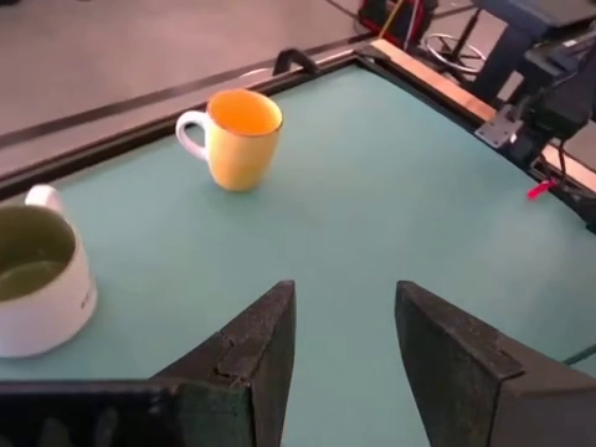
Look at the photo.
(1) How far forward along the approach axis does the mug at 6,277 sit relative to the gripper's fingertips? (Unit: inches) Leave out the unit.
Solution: 9.0
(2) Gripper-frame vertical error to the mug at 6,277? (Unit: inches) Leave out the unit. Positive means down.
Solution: 4.4
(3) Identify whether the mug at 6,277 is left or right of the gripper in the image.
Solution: left
